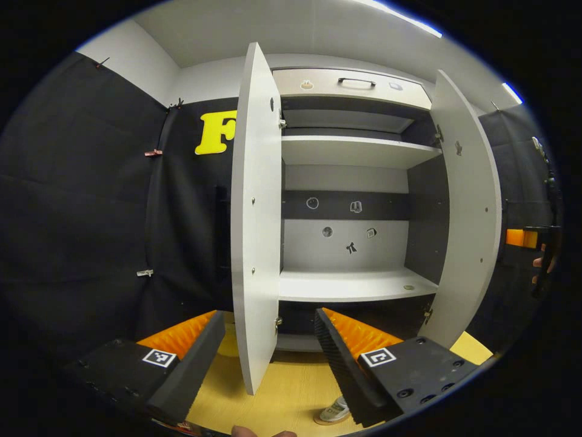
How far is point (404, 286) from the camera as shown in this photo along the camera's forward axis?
1.666 feet

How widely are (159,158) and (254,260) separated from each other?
1.047m

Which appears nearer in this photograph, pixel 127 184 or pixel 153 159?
pixel 127 184

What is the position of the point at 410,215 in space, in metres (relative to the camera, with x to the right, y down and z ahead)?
(0.503, -0.015, 0.705)

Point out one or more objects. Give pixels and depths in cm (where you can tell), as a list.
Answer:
- shelves (352,284): 56.8 cm
- white cabinet (355,152): 56.6 cm
- shoe (334,411)

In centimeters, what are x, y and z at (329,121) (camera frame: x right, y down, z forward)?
(15.9, -42.6, 65.7)

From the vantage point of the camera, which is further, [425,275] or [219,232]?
[219,232]

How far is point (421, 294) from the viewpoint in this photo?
44.1 centimetres

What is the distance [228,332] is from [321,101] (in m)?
1.055

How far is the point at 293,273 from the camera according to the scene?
0.693m

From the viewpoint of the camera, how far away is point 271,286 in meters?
0.374

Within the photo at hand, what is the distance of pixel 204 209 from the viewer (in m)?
0.964

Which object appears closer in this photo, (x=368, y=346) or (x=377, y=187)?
(x=368, y=346)

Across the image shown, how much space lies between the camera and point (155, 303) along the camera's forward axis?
825 millimetres

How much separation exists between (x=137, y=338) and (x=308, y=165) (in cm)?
133.8

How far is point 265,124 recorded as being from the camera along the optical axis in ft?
0.988

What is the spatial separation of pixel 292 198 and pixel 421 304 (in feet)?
2.203

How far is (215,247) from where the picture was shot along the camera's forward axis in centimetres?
97.3
